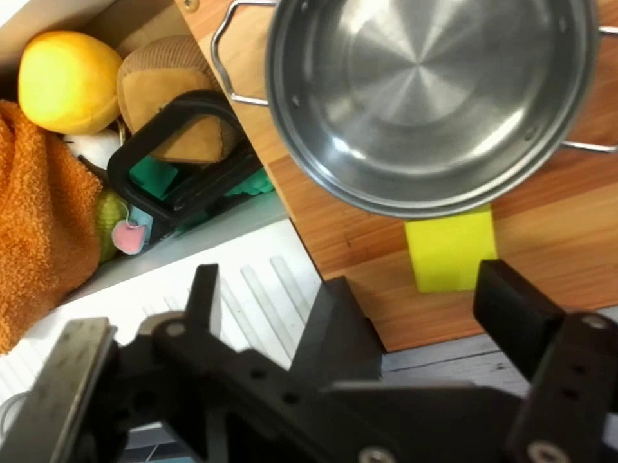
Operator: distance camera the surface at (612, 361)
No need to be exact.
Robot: 10 cm.
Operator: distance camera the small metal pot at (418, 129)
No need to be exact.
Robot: 20 cm.
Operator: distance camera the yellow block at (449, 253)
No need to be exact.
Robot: 22 cm.
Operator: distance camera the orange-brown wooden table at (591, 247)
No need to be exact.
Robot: 22 cm.
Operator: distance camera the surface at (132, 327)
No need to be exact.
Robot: 30 cm.
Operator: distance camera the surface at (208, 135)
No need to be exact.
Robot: 28 cm.
